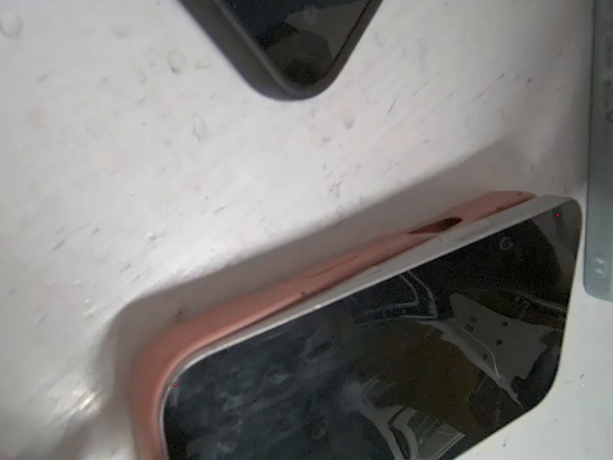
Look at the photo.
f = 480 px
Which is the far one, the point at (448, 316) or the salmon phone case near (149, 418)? the point at (448, 316)
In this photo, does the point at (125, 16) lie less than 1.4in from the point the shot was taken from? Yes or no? no
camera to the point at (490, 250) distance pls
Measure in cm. 14.8cm
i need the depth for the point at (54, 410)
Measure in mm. 85mm
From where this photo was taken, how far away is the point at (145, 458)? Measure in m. 0.095m
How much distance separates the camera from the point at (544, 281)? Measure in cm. 16.8cm
